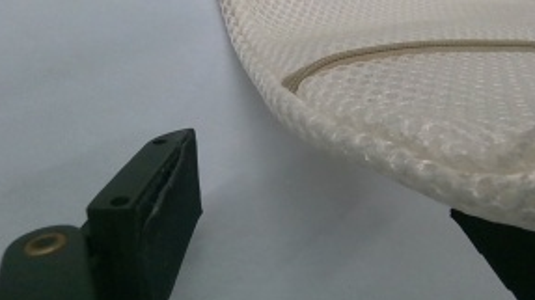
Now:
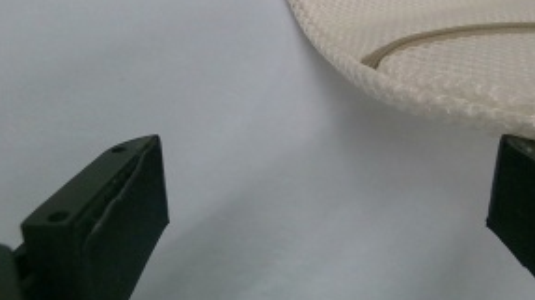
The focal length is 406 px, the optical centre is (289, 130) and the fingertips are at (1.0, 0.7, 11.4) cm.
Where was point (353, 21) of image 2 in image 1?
[291, 32]
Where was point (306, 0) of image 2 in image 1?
[239, 5]
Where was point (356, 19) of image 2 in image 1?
[296, 30]
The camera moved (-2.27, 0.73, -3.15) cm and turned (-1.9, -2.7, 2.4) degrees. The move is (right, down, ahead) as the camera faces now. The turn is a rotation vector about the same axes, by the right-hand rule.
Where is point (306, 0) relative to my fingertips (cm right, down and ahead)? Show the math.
Same point in image 1: (239, 5)
Lens distortion: small
Corrected for the turn = (239, 5) rotated by (1.9, 2.7, -2.4) degrees = (252, -7)
Shift in x = 252 - 306 = -54 px
Pixels from centre = 252 - 289 = -37 px
Depth = (focal length · move right - pixels from centre · move ahead) / shift = (406 · (-2.27) - (-37) · (-3.15)) / (-54) = (-921.62 - 116.55) / (-54) = -1038.17 / (-54) = 19.2 cm
Right of the camera = (x - centre x) · depth / focal length = (306 - 289) · 19.2 / 406 = 0.8 cm
Down from the camera = (y - centre y) · depth / focal length = (0 - 130) · 19.2 / 406 = -6.1 cm
Offset = (right, down, depth) - fingertips = (0.8, -6.1, 19.2) - (1.0, 0.7, 11.4) = (-0.2, -6.8, 7.8) cm
Is that point where the fingertips would close? no
